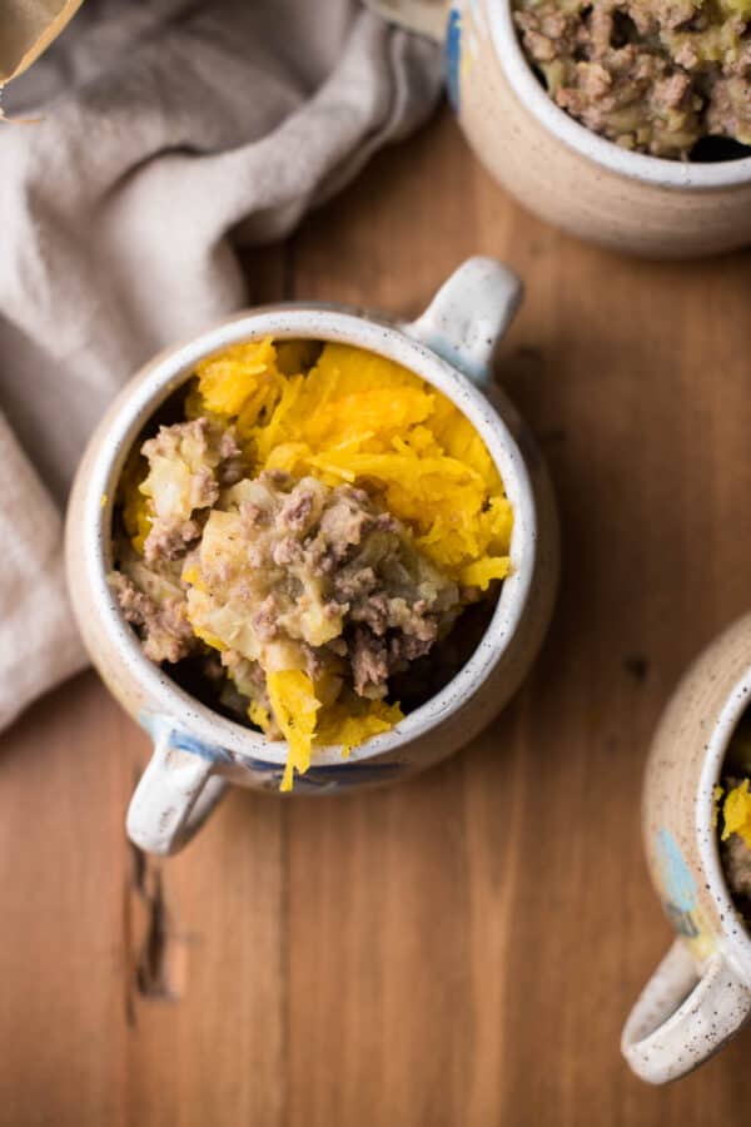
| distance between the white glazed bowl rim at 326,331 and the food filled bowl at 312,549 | 6.5 cm |
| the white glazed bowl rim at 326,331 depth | 48.4 cm |
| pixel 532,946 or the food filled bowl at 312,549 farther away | pixel 532,946 |
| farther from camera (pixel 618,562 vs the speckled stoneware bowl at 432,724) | pixel 618,562 |
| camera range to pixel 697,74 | 48.7 cm |
